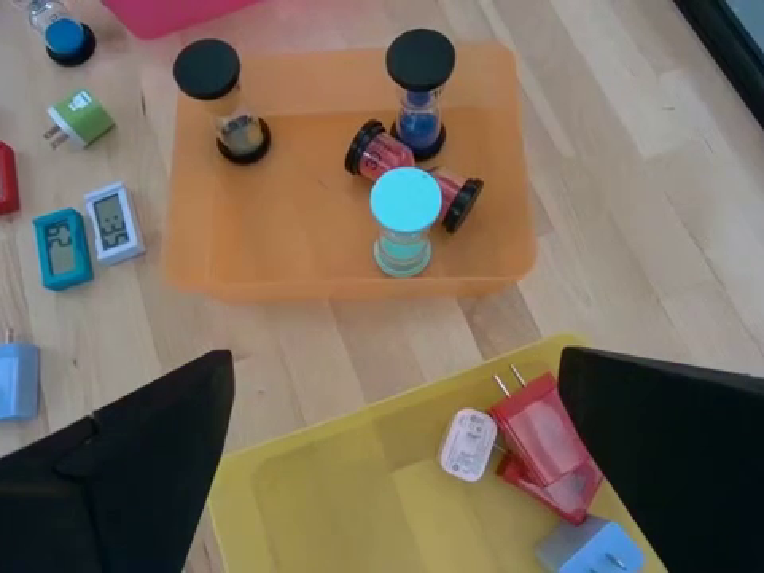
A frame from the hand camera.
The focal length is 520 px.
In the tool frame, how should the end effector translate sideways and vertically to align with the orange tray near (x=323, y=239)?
3.4 centimeters left, 5.7 centimeters down
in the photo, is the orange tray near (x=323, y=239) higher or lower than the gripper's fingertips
higher
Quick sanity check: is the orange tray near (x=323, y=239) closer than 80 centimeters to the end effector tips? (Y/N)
Y
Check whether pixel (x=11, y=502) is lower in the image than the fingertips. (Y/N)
Y
